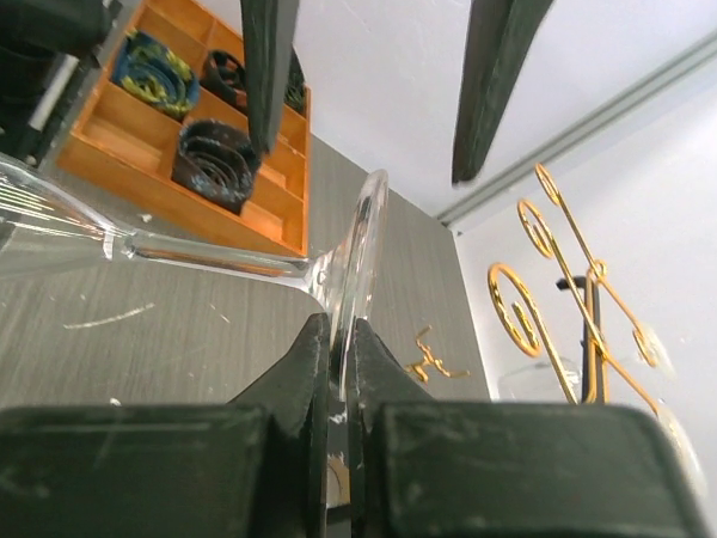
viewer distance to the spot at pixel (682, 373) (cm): 62.9
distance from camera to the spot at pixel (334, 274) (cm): 13.9
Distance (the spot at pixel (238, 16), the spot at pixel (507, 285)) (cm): 63.3
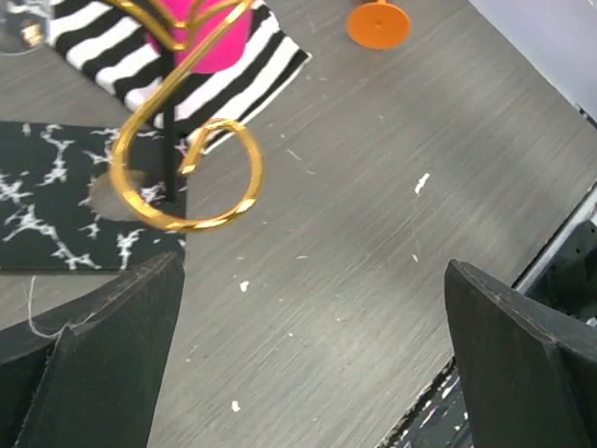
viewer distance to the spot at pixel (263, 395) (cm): 44.4
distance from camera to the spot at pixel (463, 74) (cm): 63.4
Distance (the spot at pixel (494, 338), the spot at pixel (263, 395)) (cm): 36.7
